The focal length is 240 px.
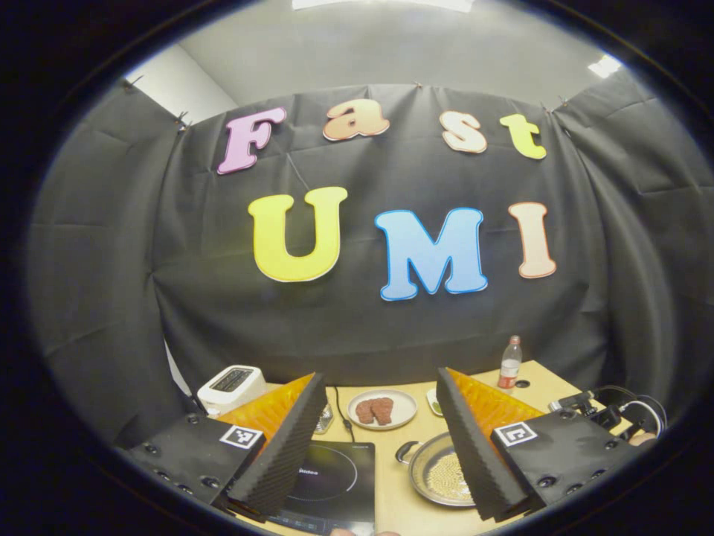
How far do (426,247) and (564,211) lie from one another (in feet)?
2.320

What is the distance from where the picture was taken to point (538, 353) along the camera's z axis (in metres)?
0.744

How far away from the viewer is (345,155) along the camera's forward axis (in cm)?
80.4

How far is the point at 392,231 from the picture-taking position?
0.791 m

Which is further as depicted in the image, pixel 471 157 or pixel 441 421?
pixel 471 157

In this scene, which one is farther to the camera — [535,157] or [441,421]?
[535,157]

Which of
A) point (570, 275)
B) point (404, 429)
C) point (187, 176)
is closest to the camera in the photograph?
point (404, 429)

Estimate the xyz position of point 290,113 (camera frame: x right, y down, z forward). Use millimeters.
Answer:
(-311, -772, 811)

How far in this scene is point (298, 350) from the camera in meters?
0.824

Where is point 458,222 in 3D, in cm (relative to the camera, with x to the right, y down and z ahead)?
(35.7, -18.3, 77.4)

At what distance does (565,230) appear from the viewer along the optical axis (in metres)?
0.721

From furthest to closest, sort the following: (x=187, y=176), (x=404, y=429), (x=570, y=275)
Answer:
(x=187, y=176) > (x=570, y=275) > (x=404, y=429)

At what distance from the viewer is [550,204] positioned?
734 millimetres

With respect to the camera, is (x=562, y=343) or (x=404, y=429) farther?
(x=562, y=343)

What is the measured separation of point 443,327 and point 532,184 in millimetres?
784

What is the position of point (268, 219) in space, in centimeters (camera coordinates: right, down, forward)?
(-32.5, -19.7, 80.6)

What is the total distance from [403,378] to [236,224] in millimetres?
921

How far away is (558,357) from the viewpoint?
728mm

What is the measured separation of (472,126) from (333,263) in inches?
35.20

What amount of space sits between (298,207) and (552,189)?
3.562 feet

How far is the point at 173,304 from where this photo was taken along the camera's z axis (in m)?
0.820

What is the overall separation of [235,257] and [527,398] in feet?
3.877

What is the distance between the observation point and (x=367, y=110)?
796 mm
